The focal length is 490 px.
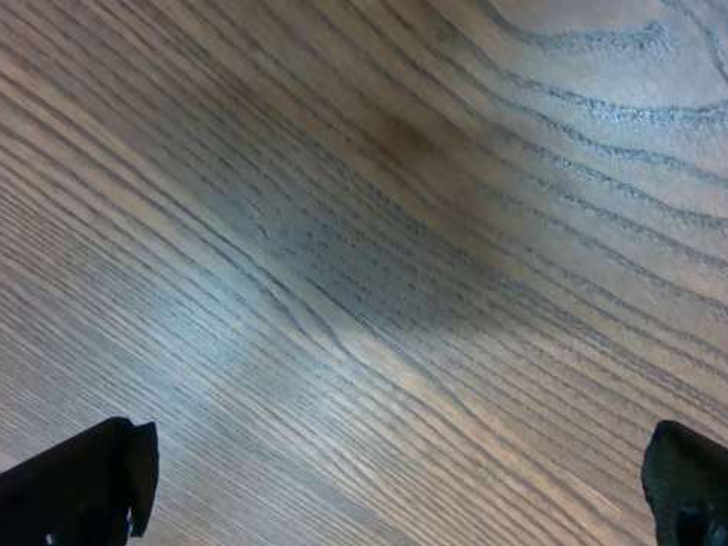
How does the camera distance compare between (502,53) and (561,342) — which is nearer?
(502,53)

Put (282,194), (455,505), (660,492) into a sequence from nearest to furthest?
(660,492) → (282,194) → (455,505)

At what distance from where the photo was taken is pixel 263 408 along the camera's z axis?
19.2cm

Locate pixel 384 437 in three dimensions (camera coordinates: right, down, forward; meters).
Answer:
(0.008, 0.064, 0.190)

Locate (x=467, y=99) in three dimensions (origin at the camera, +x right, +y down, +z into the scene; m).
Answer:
(0.029, -0.049, 0.136)

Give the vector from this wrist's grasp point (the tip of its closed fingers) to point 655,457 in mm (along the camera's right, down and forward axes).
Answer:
(51, 0, -7)

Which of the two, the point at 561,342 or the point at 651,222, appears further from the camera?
the point at 561,342

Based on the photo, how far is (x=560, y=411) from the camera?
0.175 metres

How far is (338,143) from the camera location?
146mm

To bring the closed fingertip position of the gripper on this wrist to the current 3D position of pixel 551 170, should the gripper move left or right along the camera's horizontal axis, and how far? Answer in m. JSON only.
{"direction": "right", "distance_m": 0.052}

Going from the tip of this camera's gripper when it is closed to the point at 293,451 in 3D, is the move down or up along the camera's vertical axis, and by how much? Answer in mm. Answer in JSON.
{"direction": "down", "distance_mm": 38}

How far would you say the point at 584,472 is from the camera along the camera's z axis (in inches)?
7.28

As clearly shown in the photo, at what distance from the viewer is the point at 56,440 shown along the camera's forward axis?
8.45 inches

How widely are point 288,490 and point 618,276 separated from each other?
155 mm

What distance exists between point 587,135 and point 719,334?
0.265 feet

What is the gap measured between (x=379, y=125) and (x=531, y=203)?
0.167 feet

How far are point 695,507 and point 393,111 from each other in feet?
0.376

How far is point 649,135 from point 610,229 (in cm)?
2.8

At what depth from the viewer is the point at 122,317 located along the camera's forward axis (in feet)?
0.600

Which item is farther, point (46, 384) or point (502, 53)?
point (46, 384)

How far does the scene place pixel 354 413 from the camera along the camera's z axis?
18.7 cm

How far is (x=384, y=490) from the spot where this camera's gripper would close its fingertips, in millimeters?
121

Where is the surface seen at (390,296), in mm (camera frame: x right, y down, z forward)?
(9, 8, 165)

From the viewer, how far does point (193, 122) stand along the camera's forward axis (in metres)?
0.150

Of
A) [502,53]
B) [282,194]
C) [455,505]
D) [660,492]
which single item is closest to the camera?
[660,492]

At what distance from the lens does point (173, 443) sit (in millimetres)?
206

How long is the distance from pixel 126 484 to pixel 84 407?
5.31 inches
